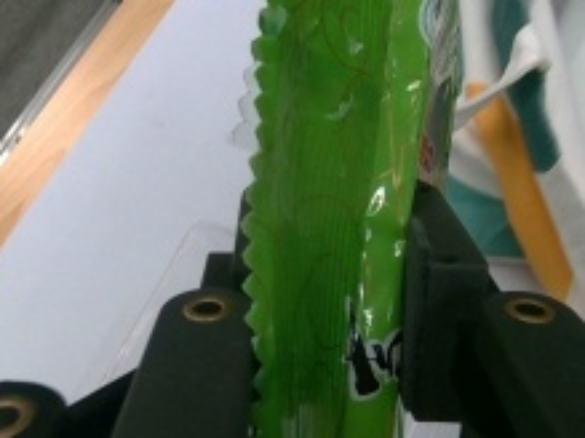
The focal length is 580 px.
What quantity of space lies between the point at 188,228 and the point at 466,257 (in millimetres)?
309

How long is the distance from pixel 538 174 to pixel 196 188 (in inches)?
8.50

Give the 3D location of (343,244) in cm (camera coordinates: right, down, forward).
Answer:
(0.8, 0.4, 8.9)

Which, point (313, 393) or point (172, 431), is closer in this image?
point (172, 431)

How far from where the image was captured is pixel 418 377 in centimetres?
8.6

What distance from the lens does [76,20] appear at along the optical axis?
137.0cm

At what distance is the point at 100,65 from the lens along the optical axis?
1.545ft

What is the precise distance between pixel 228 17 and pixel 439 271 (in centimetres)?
40.0

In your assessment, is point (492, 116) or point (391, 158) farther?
point (492, 116)

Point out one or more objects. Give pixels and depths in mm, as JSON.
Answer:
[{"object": "packet", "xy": [345, 118], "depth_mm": 88}]

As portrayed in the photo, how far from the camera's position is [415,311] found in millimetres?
86

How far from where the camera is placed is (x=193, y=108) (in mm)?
415

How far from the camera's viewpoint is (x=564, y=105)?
28.9 cm

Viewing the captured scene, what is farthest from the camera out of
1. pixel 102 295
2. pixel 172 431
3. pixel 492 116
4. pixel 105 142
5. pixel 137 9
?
pixel 137 9

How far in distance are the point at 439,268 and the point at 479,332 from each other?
0.033ft

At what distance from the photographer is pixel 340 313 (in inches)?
3.54

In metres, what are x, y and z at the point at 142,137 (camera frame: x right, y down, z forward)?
(-0.106, -0.057, 0.413)

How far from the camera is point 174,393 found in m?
0.06
